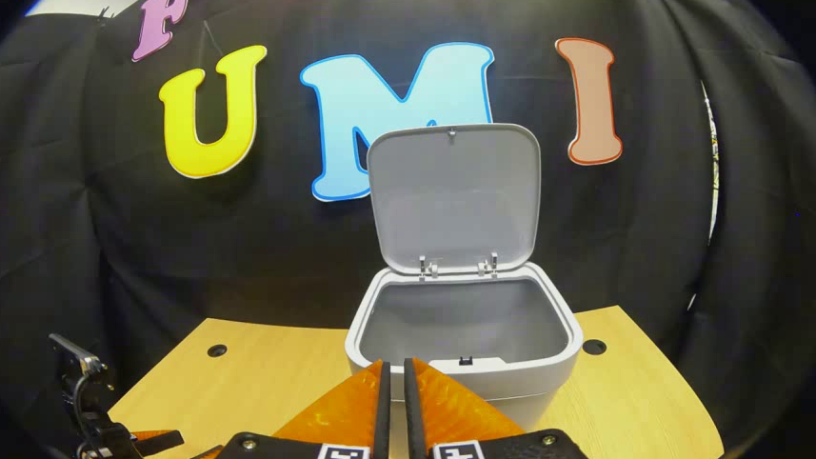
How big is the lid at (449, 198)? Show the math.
Physical span ≈ 18.9 cm
Edge pixels: (372, 202), (539, 195)
Apparent span = √((539 − 372)² + (202 − 195)²) = 167 px
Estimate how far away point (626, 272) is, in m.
0.557
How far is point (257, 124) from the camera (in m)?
0.524
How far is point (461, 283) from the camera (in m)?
0.363
